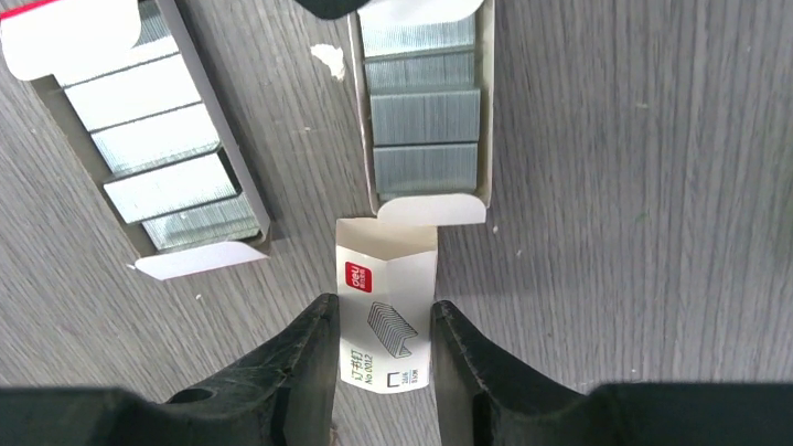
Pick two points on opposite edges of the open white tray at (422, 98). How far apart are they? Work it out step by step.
Actual size ≈ 3.3 cm
Edge pixels: (357, 101), (493, 101)
Size in the image = 493 − 357 = 136 px
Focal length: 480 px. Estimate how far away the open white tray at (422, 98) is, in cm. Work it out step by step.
Depth = focal length × actual size / size in the image = 480 × 3.3 / 136 = 11.6 cm
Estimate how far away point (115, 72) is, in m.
0.116
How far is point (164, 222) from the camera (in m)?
0.135
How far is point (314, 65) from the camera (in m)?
0.123
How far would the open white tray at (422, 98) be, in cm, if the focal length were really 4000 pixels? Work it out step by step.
Depth = focal length × actual size / size in the image = 4000 × 3.3 / 136 = 97.1 cm
